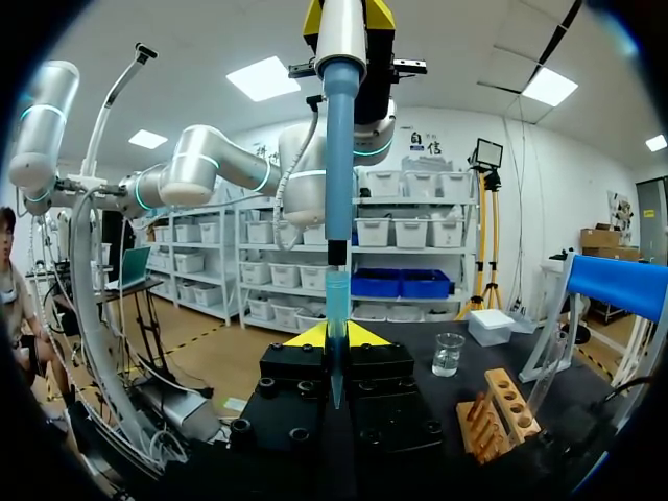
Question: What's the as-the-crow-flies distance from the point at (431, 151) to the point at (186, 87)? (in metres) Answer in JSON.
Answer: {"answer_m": 2.88}

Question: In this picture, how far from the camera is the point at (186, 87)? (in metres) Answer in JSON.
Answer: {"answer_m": 1.50}

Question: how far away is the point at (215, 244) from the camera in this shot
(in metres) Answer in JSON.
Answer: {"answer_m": 2.24}

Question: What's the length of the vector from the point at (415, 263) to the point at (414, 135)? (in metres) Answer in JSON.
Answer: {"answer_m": 1.47}

